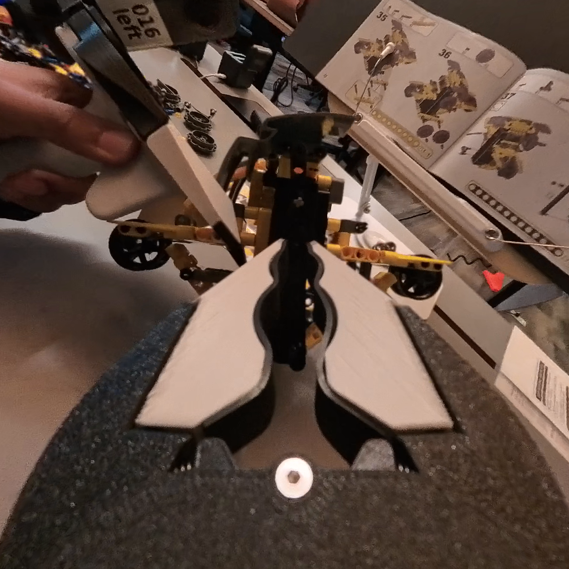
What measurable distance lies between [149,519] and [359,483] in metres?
0.032

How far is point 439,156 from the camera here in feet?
1.068

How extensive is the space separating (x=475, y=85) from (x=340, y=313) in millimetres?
349

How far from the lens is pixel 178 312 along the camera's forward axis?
9.4 cm

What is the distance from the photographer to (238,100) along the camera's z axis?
24.54 inches

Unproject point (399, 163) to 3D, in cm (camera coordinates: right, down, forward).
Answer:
(12.3, -12.9, 33.0)

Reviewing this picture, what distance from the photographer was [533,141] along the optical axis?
10.95 inches

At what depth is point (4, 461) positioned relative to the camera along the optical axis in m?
0.155

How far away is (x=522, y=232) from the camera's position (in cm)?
28.7

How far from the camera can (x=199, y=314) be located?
0.306ft

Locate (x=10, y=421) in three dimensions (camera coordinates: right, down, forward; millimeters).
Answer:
(-132, 66, 165)

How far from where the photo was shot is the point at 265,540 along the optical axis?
0.153ft

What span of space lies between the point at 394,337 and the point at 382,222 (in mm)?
519

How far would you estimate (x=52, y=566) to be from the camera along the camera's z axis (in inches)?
1.80

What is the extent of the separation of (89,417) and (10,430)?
0.139 meters

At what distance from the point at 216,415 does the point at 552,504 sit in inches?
2.38

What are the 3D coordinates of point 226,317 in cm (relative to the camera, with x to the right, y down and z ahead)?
(-1.6, 0.9, 9.2)
